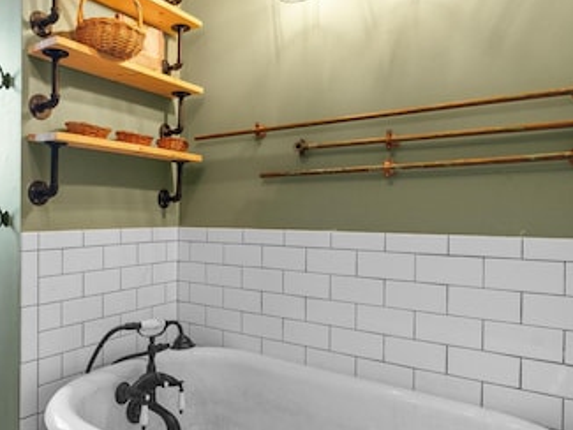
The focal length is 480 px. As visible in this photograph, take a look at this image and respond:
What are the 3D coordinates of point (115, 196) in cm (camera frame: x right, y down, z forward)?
(-68, -7, 178)

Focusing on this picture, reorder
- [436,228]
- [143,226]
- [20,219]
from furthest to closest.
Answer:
[143,226]
[436,228]
[20,219]

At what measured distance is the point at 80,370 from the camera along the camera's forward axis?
1618 millimetres

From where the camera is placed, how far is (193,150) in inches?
81.7

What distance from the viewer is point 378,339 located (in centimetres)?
171

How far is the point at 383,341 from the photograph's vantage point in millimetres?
1703

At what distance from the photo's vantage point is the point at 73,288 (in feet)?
5.16

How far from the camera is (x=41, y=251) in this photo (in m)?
1.45

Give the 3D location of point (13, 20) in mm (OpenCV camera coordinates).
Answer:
(-898, -645, 1397)

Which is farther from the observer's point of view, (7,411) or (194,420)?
(194,420)

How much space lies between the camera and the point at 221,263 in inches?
79.0

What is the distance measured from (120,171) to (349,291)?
0.97 meters

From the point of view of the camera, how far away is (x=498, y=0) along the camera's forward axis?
1567 millimetres

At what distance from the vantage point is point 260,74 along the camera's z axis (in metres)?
1.93

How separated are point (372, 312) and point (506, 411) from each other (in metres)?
0.44

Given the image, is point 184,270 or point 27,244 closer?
point 27,244

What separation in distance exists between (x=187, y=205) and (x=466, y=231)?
1.09 meters

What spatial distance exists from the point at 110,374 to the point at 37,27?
117 centimetres

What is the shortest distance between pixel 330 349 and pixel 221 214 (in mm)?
684

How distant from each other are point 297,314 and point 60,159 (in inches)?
40.8

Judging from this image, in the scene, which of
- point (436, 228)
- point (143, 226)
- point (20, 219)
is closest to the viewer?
point (20, 219)

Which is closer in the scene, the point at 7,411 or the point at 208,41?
the point at 7,411

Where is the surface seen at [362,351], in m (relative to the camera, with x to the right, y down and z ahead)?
(0.24, 0.46, 1.74)
